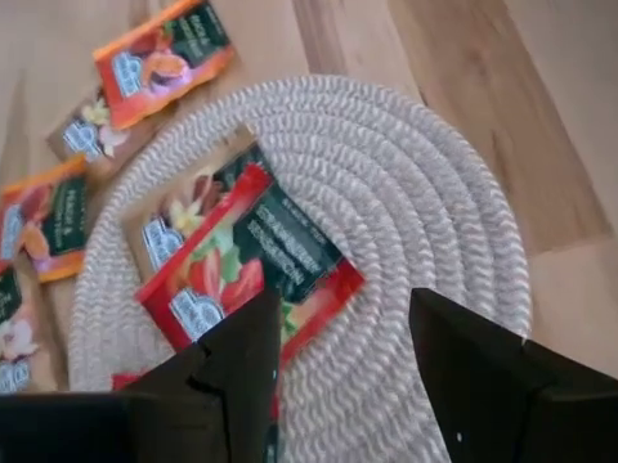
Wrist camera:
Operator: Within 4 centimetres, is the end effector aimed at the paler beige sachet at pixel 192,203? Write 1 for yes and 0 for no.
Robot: 0
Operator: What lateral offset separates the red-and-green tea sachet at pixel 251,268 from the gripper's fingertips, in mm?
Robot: The TCP must translate sideways to align with the red-and-green tea sachet at pixel 251,268, by 34 millimetres left.
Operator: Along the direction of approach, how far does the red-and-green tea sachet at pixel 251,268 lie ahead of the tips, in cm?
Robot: Only counting the approach direction, the red-and-green tea sachet at pixel 251,268 is forward of the fingertip plane by 4.8 centimetres.
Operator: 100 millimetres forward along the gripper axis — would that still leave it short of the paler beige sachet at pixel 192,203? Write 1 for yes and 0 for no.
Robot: 0
